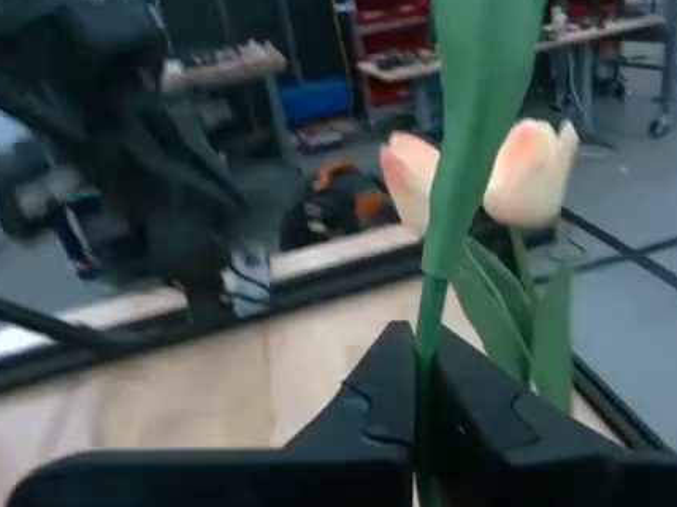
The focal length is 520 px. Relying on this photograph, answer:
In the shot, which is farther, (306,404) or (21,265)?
(21,265)

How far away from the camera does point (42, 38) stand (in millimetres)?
323

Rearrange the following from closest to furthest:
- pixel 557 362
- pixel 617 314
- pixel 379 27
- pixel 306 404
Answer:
pixel 557 362 < pixel 306 404 < pixel 617 314 < pixel 379 27

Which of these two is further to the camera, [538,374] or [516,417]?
[538,374]

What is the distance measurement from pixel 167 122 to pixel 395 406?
31.1 cm

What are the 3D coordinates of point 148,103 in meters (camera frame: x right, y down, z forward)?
(-0.120, -0.095, 0.333)

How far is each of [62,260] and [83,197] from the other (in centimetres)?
323.8

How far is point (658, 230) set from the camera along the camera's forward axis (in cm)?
224.1

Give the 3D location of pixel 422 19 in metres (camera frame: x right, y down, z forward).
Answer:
(0.674, -1.861, 4.022)

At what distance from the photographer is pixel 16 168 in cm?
29.0

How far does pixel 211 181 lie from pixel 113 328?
1.620 ft

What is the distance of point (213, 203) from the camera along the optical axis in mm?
324

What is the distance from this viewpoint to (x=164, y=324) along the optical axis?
73.7 cm

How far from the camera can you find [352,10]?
4112mm

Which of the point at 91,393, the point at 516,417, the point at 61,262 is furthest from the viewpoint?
the point at 61,262

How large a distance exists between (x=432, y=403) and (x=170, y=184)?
0.27 meters

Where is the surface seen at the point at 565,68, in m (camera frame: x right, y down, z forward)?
(1.624, -1.321, 3.539)

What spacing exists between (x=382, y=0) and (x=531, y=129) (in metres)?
4.36

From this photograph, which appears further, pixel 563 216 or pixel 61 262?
pixel 61 262

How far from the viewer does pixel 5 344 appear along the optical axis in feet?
2.61

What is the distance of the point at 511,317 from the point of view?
0.752ft

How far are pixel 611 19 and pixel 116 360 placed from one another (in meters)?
3.67

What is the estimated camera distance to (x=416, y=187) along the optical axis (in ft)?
0.71
